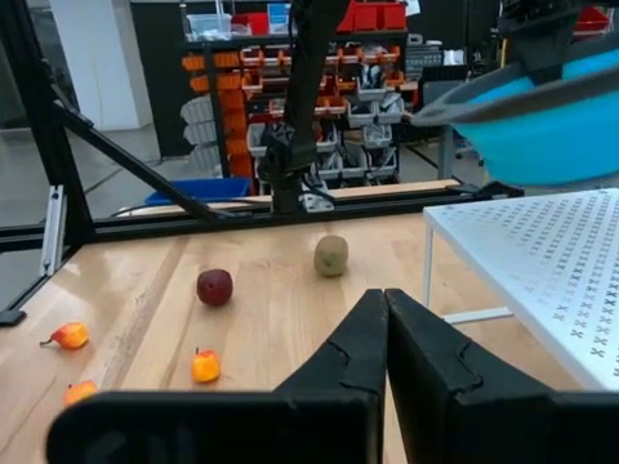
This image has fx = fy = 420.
Find the distance between the surface at x=249, y=107 and the surface at x=252, y=75. Use metres.

0.20 metres

the depth at the surface at x=353, y=89, in metres?

2.30 metres

Find the distance between the surface at x=312, y=84 and the surface at x=232, y=67. Use metres.

2.10 metres

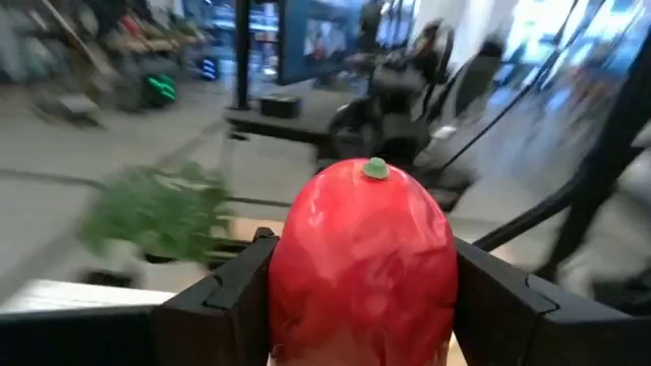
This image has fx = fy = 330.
Find the distance between the surface at x=64, y=186 and the surface at x=64, y=135. Use metres.

1.22 metres

the depth at the surface at x=85, y=173, in metres?

2.63 metres

Find the distance between the surface at x=85, y=173 and the surface at x=628, y=118. Use metres.

3.22 metres

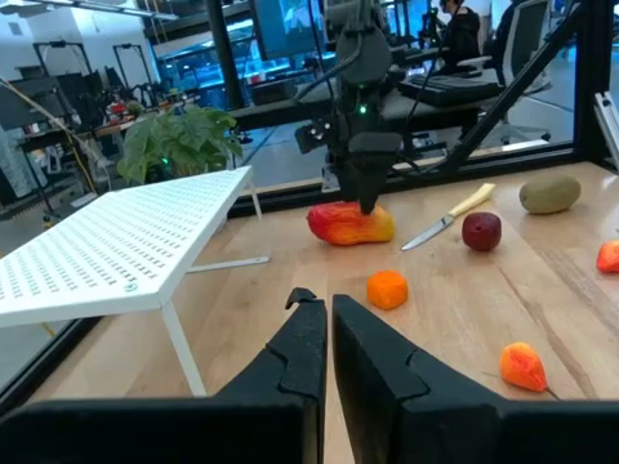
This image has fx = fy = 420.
Find the distance between the surface at x=589, y=365 and the surface at x=405, y=108. Use metres.

0.91 metres

the depth at the surface at x=63, y=19, in metres?

4.42 metres

Find the distance between the surface at x=63, y=19 and the surface at x=89, y=121. Use metres.

1.14 metres

